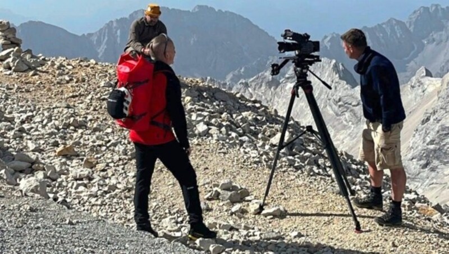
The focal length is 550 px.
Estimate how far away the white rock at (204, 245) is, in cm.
618.4
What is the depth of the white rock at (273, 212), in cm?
763.3
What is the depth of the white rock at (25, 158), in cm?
974.2
